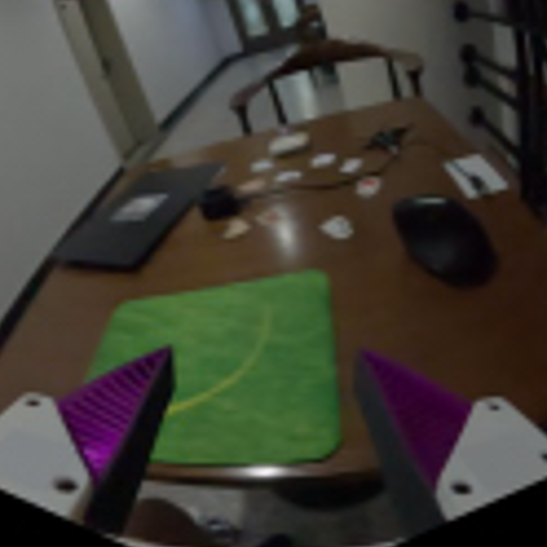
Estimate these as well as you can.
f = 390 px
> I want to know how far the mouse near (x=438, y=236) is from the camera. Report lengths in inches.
13 inches
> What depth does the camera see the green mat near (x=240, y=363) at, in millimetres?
343 millimetres
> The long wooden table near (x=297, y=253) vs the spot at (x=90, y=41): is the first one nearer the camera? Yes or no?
Yes
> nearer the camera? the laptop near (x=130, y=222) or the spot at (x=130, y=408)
The spot at (x=130, y=408)
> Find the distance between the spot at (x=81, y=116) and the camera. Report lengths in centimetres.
249 centimetres
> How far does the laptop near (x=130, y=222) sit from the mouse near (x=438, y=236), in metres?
0.48 metres
